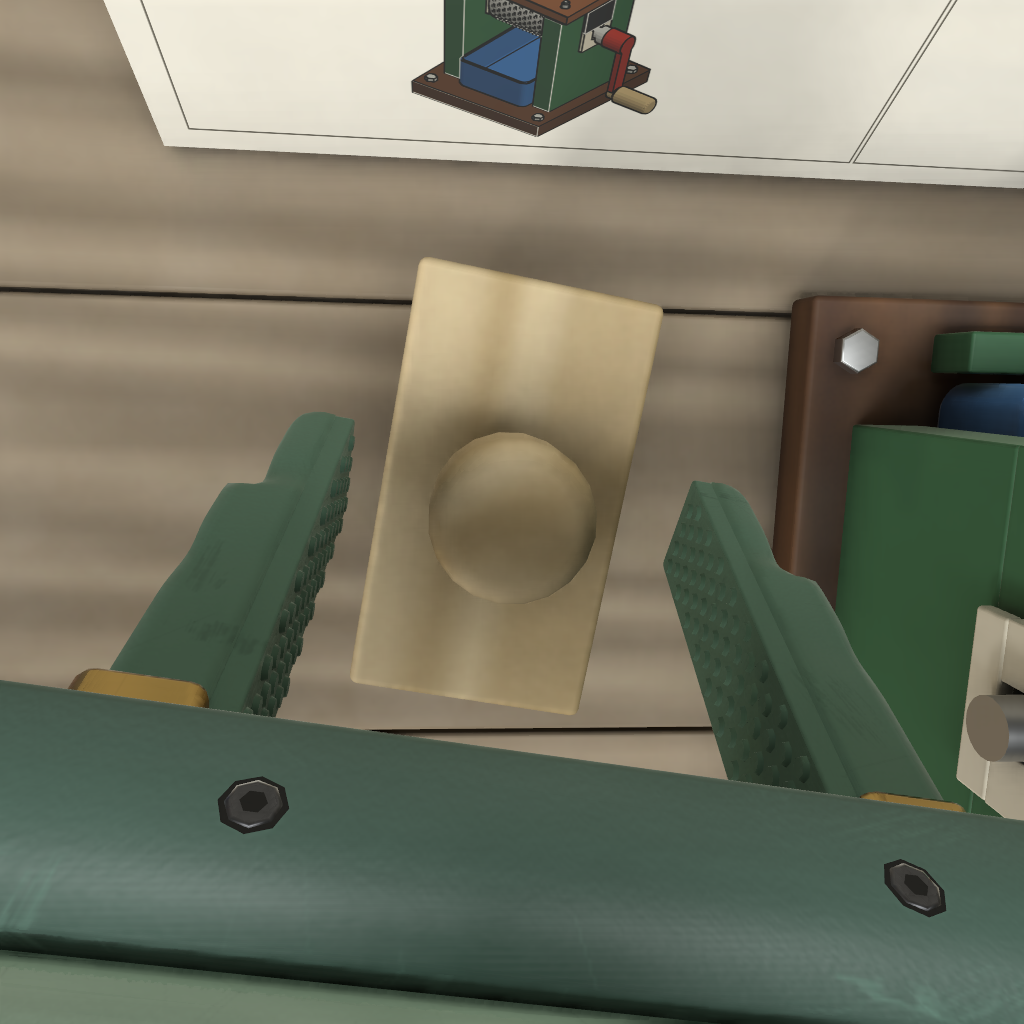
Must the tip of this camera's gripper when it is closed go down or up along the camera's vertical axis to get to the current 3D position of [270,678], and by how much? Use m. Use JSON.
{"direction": "down", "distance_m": 0.023}

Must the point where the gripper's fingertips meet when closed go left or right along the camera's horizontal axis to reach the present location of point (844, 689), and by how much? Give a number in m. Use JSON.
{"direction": "right", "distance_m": 0.041}

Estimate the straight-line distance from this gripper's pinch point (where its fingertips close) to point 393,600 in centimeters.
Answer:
4.5

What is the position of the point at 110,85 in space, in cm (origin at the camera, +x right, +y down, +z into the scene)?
(-12.1, -12.8, 24.2)

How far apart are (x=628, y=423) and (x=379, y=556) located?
6.2cm

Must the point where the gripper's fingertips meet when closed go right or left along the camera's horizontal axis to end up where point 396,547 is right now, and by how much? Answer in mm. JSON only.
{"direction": "left", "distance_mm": 27}

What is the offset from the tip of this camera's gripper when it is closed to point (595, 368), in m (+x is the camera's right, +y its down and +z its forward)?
(0.017, -0.028, 0.023)

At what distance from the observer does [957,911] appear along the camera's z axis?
0.061 m

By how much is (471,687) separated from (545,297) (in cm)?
8.9

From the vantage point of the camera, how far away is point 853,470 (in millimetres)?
258

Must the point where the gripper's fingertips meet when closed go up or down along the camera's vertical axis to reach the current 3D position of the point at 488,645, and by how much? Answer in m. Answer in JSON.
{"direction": "down", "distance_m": 0.034}

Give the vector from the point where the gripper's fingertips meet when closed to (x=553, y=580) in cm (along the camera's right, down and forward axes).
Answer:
(0.7, 1.6, -0.3)

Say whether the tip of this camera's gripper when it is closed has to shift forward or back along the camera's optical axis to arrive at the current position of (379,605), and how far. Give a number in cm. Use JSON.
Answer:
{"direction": "forward", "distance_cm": 2.8}

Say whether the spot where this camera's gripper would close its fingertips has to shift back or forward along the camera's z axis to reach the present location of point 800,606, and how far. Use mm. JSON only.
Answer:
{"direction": "back", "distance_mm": 35}

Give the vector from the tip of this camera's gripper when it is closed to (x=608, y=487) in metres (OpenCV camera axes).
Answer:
(0.021, -0.002, 0.027)

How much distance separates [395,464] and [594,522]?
0.049m

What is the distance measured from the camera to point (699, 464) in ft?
0.906

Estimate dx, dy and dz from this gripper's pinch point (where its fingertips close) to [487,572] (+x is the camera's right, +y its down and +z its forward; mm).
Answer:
(-5, 14, -4)

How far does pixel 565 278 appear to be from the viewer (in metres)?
0.262

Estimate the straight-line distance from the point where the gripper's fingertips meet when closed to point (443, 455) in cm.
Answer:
3.0
